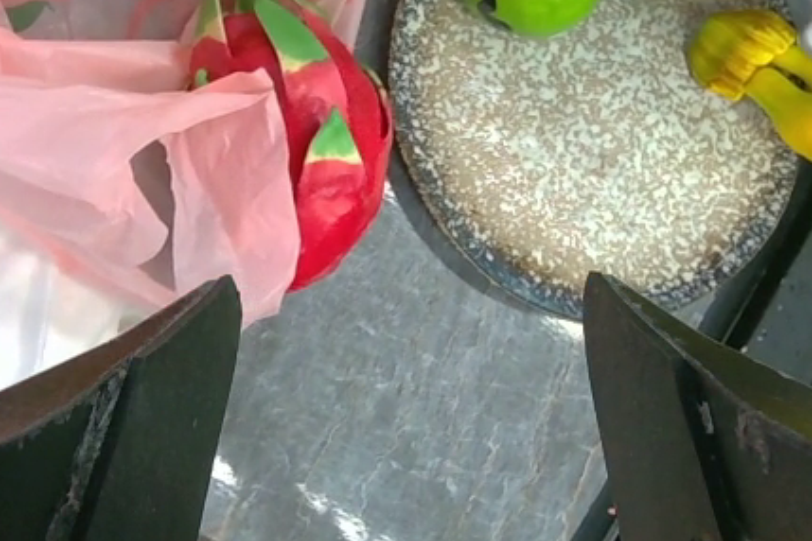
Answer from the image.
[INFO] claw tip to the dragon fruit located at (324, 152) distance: 15cm.
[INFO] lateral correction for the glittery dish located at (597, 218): Right.
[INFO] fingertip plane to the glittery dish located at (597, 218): 19cm.
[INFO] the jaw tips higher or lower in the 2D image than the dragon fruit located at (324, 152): Lower.
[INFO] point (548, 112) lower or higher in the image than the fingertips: Higher.
